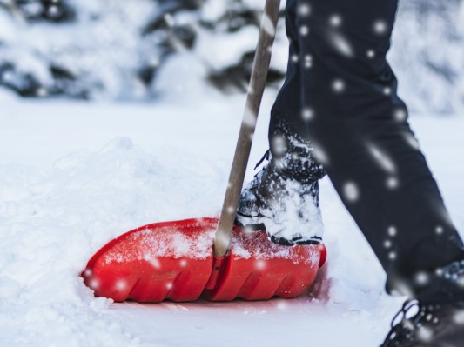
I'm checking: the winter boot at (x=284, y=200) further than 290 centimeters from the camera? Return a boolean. false
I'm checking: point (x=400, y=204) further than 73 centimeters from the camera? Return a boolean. true
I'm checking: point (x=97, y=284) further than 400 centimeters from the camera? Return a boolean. false
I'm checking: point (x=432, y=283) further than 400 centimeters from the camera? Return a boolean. false
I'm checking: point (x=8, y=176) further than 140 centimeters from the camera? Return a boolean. true
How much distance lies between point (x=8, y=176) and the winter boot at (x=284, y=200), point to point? Looks like 763 millimeters.
